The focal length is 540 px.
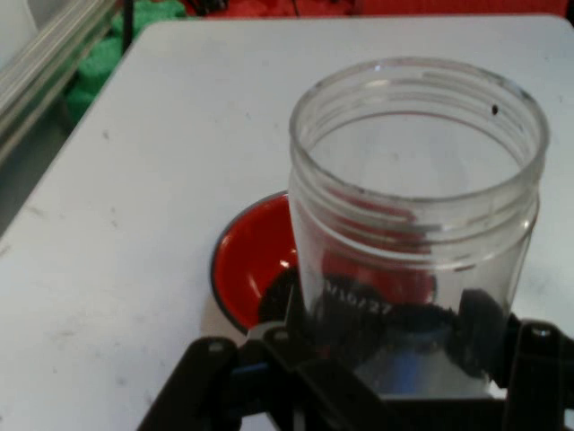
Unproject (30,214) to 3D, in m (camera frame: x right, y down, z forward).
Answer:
(-0.242, -0.001, 0.517)

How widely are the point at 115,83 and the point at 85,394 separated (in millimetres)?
433

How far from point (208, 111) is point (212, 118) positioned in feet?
0.05

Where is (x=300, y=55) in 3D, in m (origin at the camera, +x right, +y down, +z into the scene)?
(0.017, -0.209, 0.711)

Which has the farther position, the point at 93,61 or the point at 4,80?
the point at 93,61

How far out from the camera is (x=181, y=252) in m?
0.47

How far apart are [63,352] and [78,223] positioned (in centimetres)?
14.1

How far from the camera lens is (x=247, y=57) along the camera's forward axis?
716mm

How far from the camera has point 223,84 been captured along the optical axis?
2.201 feet

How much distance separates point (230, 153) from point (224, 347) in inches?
17.54

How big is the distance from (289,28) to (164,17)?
288 mm

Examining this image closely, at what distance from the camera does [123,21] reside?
79.6cm

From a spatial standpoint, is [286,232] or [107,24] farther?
[107,24]

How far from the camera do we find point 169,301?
43.1cm

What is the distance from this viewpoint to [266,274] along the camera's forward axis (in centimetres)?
41.9

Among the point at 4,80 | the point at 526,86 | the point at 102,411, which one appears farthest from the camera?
the point at 4,80

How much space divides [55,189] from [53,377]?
21.7cm

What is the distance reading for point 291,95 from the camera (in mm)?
641

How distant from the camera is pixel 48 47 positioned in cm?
81.0

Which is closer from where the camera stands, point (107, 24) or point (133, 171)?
point (133, 171)

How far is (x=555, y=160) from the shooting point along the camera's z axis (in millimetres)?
518

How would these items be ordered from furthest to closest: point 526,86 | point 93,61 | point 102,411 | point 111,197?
1. point 93,61
2. point 526,86
3. point 111,197
4. point 102,411

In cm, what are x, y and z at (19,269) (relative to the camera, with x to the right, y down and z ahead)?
(-22.8, 4.6, 46.6)
